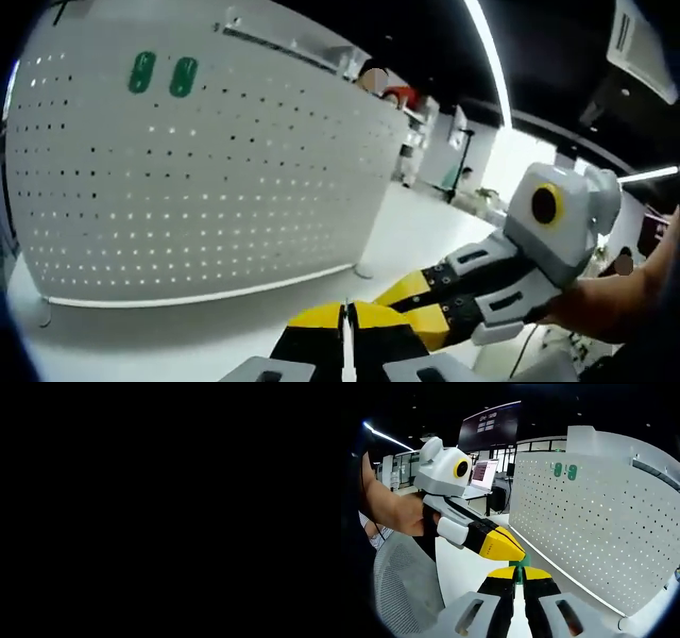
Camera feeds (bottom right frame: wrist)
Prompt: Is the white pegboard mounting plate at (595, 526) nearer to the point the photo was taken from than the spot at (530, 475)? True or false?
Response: true

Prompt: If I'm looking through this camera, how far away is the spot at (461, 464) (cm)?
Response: 12.2cm

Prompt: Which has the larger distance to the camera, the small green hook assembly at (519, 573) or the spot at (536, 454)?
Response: the spot at (536, 454)

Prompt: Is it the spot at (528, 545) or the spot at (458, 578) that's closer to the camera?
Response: the spot at (458, 578)

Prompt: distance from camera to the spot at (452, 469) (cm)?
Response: 11.2cm

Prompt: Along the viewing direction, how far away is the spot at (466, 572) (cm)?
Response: 28.5cm

